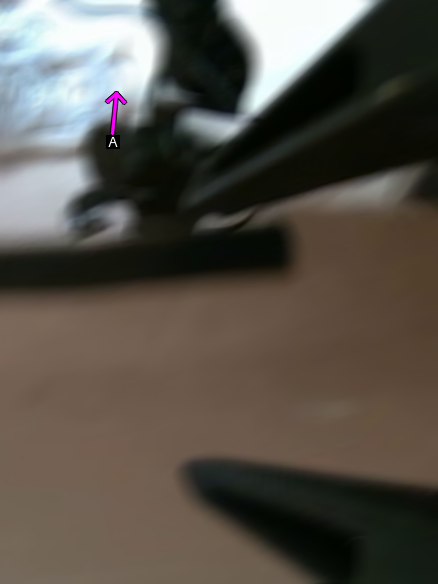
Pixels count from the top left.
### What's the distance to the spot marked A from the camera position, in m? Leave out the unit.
0.83

